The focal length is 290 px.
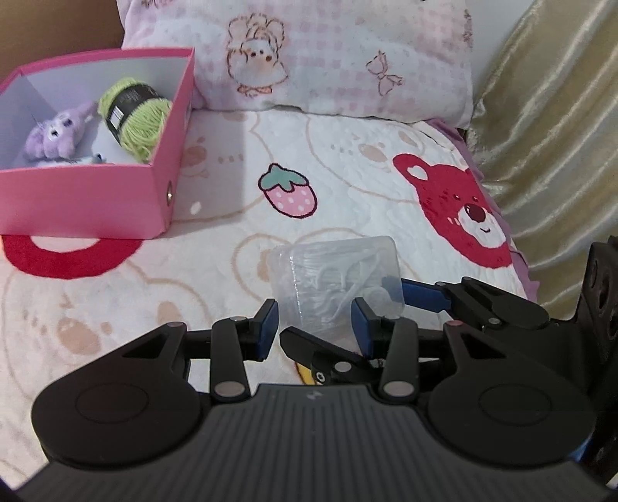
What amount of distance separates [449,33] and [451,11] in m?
0.052

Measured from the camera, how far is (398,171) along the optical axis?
1.364 ft

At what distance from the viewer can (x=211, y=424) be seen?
0.048 m

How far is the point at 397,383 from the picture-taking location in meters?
0.062

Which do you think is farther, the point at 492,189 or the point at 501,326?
the point at 492,189

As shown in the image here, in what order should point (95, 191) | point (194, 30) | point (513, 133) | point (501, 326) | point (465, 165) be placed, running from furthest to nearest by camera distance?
1. point (513, 133)
2. point (465, 165)
3. point (194, 30)
4. point (95, 191)
5. point (501, 326)

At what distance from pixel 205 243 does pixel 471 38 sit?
622 millimetres

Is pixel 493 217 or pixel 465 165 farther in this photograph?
pixel 465 165

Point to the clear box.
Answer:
[340, 282]

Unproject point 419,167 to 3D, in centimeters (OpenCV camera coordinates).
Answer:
(17.6, -11.6, 43.9)

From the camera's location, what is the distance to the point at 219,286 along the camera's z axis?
25.4 cm

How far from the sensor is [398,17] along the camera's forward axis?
363mm

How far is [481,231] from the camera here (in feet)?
1.297

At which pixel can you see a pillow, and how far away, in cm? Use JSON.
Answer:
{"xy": [328, 58], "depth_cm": 37.8}

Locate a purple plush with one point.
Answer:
[58,131]

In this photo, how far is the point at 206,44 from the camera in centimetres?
30.9

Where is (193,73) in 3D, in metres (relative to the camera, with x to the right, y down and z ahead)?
(-0.161, -0.223, 0.320)

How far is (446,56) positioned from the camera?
41.8 centimetres

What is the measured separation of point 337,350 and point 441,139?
50.7 centimetres

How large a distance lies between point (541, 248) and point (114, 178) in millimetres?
836
